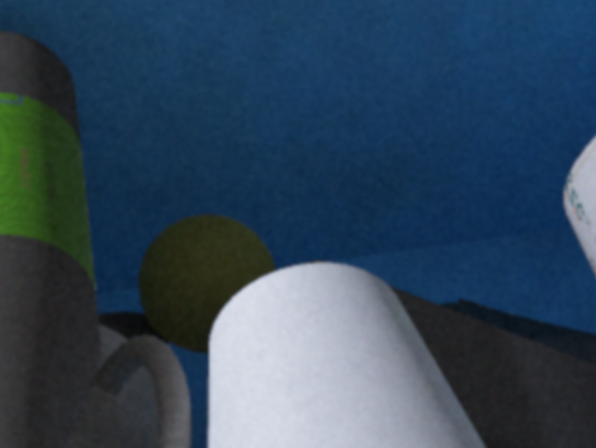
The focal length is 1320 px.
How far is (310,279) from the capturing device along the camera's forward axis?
15.61 inches

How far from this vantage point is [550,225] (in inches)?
26.63

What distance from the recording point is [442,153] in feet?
2.012

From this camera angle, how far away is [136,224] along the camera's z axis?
1.993 ft
